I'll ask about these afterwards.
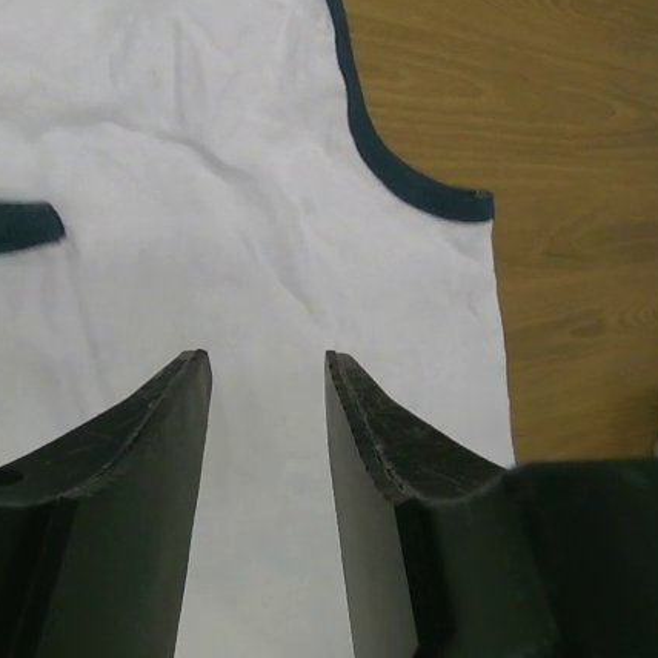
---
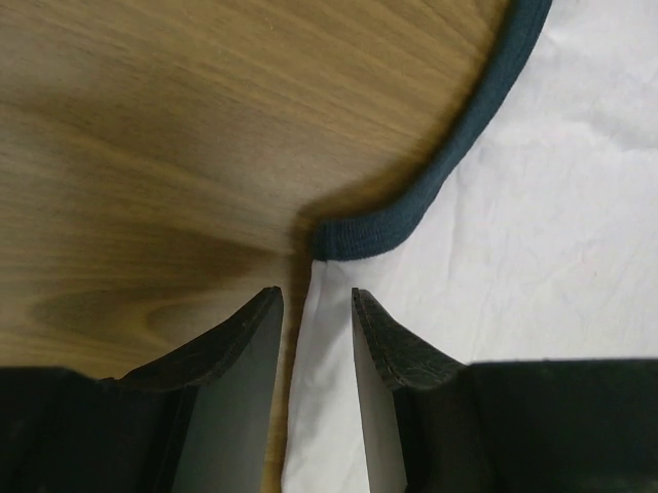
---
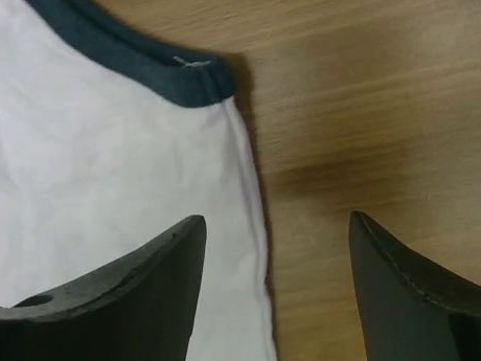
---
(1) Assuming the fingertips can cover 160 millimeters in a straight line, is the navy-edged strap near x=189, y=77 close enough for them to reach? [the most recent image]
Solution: yep
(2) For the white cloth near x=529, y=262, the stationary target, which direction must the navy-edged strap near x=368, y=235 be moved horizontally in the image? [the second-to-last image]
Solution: right
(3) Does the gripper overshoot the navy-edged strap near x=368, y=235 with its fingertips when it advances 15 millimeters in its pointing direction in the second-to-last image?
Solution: nope
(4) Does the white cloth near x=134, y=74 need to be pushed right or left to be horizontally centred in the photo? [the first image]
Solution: right
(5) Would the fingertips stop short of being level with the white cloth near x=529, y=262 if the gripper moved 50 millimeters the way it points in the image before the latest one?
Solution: yep
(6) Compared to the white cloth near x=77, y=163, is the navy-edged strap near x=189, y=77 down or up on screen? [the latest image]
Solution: up
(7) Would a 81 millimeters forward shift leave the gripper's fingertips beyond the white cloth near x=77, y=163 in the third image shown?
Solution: yep
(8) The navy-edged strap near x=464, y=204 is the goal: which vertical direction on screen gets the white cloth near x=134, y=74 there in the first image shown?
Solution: down
